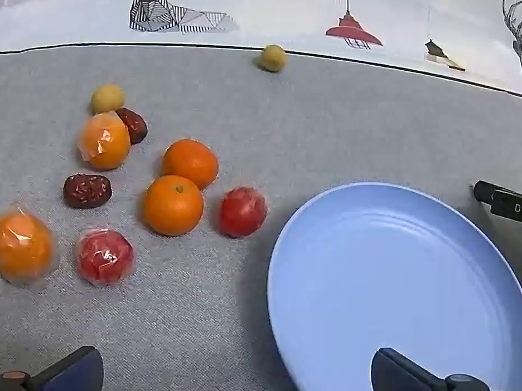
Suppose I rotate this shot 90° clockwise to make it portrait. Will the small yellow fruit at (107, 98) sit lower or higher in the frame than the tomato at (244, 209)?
Higher
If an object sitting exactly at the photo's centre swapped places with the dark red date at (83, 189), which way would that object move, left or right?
Left
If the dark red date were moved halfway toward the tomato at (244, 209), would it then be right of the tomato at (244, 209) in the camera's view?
No
